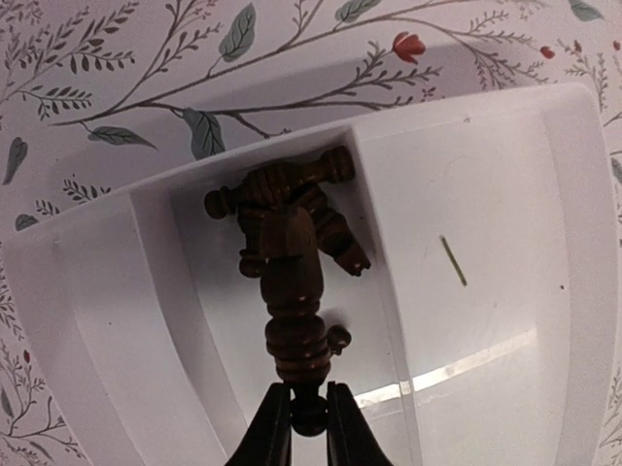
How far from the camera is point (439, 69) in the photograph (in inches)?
5.04

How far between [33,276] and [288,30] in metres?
0.168

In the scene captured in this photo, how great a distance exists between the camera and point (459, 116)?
127 millimetres

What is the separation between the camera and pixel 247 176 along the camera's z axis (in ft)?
0.403

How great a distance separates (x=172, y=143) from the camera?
0.135 metres

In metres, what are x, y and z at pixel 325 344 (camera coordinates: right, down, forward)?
(0.004, 0.030, 0.083)

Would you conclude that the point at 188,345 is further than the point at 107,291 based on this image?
No

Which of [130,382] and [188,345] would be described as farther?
[130,382]

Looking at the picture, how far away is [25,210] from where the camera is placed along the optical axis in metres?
0.141

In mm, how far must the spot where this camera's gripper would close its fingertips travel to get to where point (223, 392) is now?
59

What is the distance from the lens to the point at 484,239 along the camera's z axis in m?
0.132

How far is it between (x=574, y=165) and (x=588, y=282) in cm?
6.4

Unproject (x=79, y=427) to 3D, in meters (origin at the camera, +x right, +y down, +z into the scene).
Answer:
(-0.116, 0.101, 0.119)

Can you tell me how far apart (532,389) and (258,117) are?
198mm

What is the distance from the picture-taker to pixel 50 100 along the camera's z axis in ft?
0.444

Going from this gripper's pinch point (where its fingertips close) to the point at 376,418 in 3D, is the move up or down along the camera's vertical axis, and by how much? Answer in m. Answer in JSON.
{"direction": "down", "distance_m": 0.042}

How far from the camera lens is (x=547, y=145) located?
12.7 cm

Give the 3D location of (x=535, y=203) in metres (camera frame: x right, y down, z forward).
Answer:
(0.106, -0.012, 0.130)

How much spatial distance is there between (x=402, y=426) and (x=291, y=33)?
0.194 meters

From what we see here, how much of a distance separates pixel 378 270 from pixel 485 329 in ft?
0.204

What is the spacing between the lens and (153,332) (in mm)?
141

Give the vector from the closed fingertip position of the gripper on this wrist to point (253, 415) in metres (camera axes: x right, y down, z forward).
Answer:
(-0.027, 0.040, 0.050)

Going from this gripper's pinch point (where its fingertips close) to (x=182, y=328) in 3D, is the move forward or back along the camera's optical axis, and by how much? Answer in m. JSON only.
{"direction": "forward", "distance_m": 0.025}

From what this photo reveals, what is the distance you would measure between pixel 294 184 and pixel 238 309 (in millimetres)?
59
